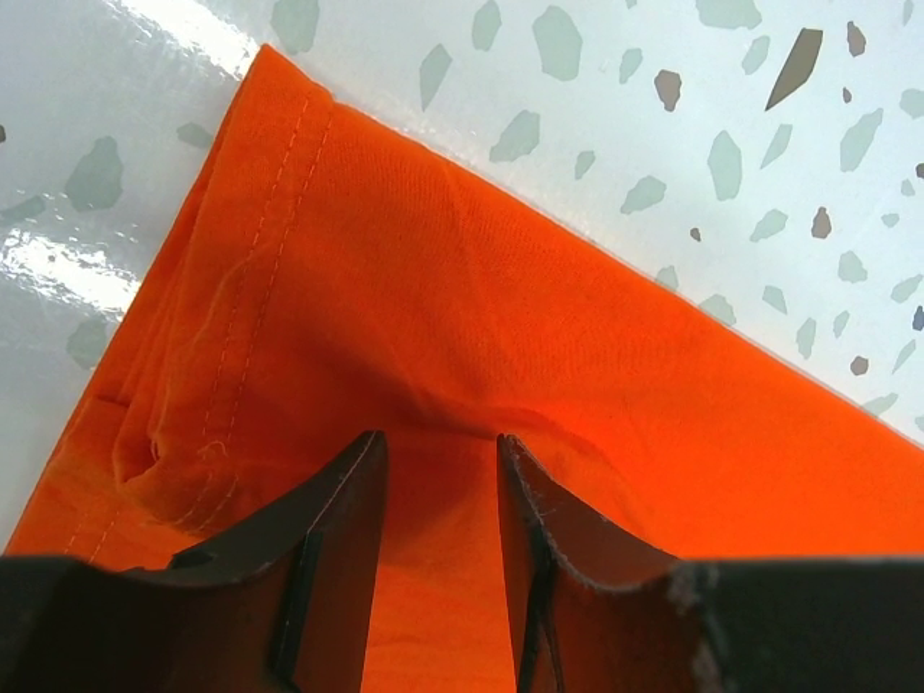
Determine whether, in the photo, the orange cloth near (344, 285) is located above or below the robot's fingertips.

above

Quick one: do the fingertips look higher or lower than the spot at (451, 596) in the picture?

higher

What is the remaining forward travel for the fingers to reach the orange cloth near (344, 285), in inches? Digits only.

1.1

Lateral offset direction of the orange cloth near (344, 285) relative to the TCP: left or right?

left

